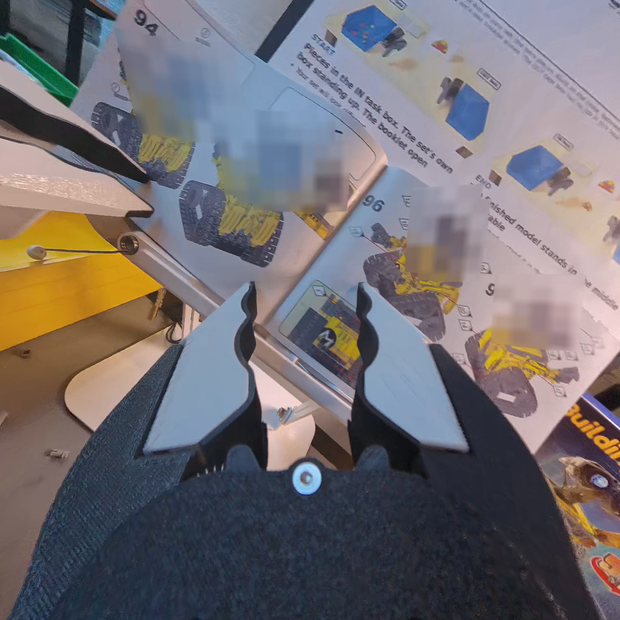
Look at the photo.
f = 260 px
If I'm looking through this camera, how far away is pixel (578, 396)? Pixel (578, 396) sits about 6.4 inches away.
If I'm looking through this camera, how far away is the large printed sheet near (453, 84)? The large printed sheet near (453, 84) sits about 6.2 inches away.
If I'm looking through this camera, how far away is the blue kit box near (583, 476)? The blue kit box near (583, 476) sits about 12.1 inches away.
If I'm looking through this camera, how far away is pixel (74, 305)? Pixel (74, 305) sits about 9.7 inches away.
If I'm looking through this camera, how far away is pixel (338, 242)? Pixel (338, 242) sits about 6.2 inches away.
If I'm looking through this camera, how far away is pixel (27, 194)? Pixel (27, 194) sits about 4.1 inches away.
